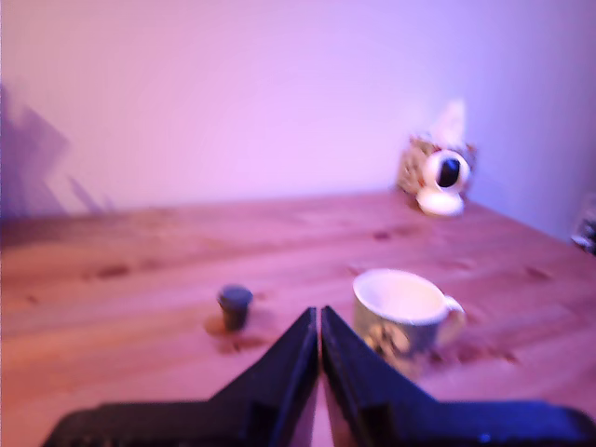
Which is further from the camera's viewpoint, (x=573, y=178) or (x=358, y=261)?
(x=573, y=178)

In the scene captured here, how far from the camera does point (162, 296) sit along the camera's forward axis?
0.49 m

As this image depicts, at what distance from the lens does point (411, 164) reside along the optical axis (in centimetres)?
88.0

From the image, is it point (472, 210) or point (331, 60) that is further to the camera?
point (472, 210)

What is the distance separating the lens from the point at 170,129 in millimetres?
689

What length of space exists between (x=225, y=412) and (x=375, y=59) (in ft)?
2.62

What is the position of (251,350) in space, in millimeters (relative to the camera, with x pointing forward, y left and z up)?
(419, 49, -123)

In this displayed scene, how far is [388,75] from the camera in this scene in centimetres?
79.4

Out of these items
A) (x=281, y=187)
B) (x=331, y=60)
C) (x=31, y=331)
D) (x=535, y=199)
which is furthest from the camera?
(x=535, y=199)

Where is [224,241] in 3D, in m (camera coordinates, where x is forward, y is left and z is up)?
(0.635, 0.115, -0.022)

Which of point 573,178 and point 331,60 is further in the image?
point 573,178

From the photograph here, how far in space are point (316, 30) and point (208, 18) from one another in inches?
7.07

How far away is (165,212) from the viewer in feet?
2.36

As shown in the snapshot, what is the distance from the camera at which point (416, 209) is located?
2.700 ft

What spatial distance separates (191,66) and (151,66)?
0.194 feet

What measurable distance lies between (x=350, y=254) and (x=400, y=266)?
0.246 ft

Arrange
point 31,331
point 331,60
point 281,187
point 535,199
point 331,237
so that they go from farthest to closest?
point 535,199, point 281,187, point 331,60, point 331,237, point 31,331

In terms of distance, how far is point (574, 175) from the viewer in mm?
1115

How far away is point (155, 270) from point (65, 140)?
26.6 cm

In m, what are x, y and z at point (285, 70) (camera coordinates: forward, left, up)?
(0.716, 0.026, 0.267)

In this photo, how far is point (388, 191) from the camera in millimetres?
913

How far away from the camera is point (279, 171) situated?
803 mm

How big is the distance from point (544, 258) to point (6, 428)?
706 millimetres
